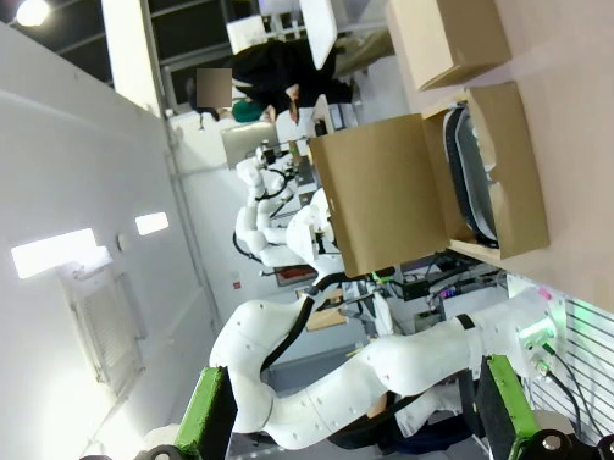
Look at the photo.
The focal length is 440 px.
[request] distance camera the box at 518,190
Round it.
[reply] The camera is 0.56 metres from the box at 518,190.
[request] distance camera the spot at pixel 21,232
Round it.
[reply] The camera is 2.14 metres from the spot at pixel 21,232.
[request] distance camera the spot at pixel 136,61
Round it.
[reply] The camera is 4.95 metres from the spot at pixel 136,61.
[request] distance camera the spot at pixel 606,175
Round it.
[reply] The camera is 0.42 metres from the spot at pixel 606,175.
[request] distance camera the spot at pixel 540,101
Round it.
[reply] The camera is 0.52 metres from the spot at pixel 540,101.
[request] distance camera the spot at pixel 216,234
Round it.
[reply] The camera is 6.03 metres from the spot at pixel 216,234.
